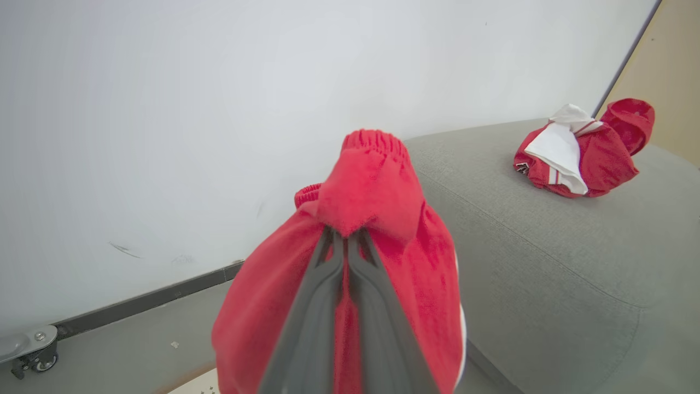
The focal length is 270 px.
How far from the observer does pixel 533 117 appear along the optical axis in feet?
3.456

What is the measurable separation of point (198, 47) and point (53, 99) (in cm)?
18.7

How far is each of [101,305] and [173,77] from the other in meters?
0.452

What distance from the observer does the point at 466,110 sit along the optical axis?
78.1 cm

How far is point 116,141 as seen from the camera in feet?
1.218

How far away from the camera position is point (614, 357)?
31.2 cm

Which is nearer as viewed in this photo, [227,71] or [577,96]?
[227,71]

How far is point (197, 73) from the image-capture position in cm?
38.3

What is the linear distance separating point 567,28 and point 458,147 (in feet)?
2.340

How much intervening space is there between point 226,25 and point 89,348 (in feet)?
2.004

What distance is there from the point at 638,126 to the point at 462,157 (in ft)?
0.822

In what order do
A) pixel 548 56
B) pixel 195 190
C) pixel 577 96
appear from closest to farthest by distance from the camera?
1. pixel 195 190
2. pixel 548 56
3. pixel 577 96

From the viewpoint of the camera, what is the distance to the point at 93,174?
1.230ft

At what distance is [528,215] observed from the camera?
0.401 metres

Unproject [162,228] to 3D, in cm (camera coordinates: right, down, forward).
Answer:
(-33.8, 7.0, 47.7)

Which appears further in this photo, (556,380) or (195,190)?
(195,190)

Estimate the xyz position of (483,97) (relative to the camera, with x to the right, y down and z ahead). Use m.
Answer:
(0.399, -0.277, 0.795)

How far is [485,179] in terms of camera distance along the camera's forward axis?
1.529 feet

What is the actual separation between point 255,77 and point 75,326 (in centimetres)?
56.6

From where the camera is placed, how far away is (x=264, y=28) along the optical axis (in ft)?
1.306

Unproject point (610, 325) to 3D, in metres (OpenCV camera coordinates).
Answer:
(0.320, 0.167, 0.311)

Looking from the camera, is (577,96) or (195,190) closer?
(195,190)

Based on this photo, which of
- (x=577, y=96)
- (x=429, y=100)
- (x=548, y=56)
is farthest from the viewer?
(x=577, y=96)
